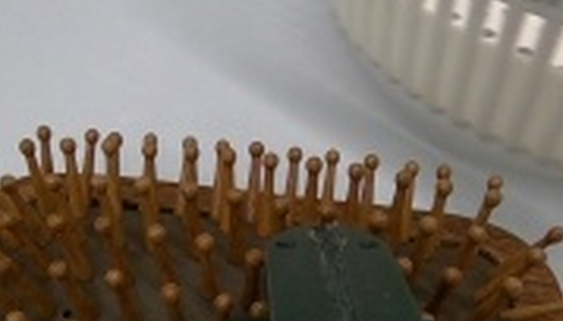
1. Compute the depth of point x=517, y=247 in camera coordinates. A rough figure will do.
13 centimetres or so.
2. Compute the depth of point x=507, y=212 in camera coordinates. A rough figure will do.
16 centimetres or so.
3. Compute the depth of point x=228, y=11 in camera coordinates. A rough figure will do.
21 centimetres or so.
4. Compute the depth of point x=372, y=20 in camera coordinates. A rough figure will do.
18 centimetres or so.
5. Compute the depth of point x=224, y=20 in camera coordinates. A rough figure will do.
21 centimetres or so.
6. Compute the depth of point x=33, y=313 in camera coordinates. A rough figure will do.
11 centimetres or so.
